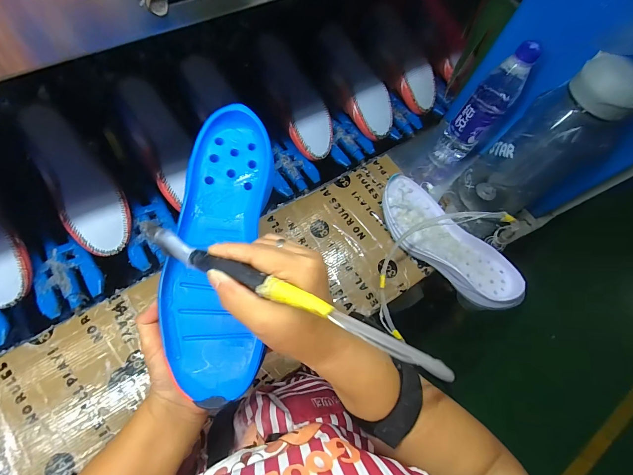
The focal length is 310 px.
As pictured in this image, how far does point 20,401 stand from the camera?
398 millimetres

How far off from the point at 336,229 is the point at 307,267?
341 millimetres

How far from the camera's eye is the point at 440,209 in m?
0.553

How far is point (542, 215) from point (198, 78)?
0.726 m

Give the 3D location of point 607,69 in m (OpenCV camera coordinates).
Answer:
(0.343, -0.198, 0.364)

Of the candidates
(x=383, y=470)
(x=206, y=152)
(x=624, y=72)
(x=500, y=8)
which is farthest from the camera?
(x=500, y=8)

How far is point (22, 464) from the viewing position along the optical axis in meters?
0.378

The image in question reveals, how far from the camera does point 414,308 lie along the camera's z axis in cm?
140.0

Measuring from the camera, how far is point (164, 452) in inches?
10.56

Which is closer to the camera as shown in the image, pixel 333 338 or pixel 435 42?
pixel 333 338

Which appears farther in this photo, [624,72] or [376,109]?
[376,109]

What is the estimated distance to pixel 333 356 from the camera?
0.228 m

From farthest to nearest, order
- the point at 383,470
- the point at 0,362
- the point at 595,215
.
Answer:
the point at 595,215 > the point at 0,362 > the point at 383,470

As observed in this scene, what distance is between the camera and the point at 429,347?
136.4 cm

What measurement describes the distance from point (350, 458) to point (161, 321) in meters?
0.194

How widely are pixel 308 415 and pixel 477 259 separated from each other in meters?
0.378

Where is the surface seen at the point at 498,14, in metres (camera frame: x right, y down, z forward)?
(0.327, -0.401, 0.555)

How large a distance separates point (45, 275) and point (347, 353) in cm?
53.4

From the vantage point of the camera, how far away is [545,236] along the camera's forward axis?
148.0 centimetres

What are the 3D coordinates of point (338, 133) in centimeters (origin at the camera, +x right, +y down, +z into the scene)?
(4.7, -22.4, 66.7)

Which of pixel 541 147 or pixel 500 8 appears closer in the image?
pixel 541 147

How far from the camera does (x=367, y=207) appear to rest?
1.859 ft

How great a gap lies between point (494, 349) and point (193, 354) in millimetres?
1858
